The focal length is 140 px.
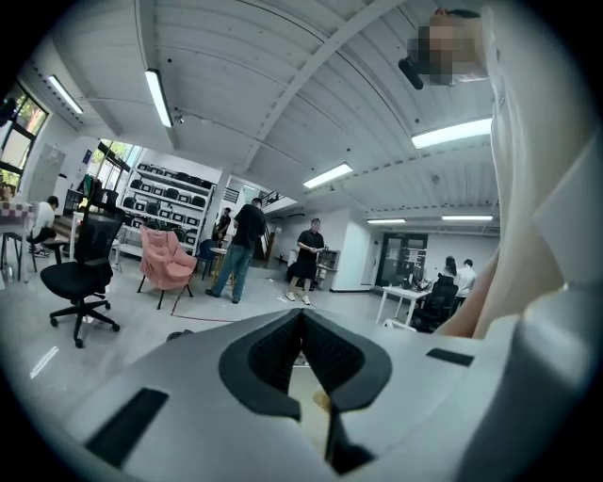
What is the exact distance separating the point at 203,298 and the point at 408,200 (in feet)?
16.019

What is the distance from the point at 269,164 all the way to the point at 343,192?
6.641 ft

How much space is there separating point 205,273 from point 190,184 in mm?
2057

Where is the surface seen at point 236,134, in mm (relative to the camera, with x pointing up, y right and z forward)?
(2005, -1213, 2170)

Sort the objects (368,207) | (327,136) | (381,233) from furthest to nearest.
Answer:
1. (381,233)
2. (368,207)
3. (327,136)

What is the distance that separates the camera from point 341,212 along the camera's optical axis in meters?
4.670

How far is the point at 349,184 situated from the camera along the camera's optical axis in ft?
10.031

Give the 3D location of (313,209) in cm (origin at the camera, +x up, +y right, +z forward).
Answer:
(123.6, 50.6, 556.7)

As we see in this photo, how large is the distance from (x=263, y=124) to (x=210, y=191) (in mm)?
1772

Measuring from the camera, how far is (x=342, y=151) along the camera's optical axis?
221.5 cm

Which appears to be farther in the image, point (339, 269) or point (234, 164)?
point (339, 269)

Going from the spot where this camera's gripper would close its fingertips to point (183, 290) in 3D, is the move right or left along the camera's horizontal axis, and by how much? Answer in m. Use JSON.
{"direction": "left", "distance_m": 1.882}

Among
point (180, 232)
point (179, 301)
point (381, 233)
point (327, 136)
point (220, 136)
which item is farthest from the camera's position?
point (381, 233)

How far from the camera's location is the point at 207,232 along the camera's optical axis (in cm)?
317.1

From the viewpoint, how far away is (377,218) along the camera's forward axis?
12.949 feet

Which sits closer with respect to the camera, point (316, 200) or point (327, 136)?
point (327, 136)

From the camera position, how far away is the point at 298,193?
4333mm

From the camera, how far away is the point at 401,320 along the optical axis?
2591mm

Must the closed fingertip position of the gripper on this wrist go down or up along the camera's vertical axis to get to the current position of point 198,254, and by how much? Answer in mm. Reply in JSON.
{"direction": "down", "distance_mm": 273}

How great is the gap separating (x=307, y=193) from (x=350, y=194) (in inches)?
52.25

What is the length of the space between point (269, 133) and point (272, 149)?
288 millimetres

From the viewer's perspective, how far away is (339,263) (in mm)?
4323

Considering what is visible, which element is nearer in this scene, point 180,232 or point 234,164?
point 180,232

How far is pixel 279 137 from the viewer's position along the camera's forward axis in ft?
7.212

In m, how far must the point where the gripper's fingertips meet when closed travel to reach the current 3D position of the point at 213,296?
2.543

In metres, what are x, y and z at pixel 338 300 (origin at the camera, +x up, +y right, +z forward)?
(-1.605, 1.009, 3.526)

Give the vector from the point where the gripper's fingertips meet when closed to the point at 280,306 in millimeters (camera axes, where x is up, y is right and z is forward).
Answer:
(-1145, -374, 2308)
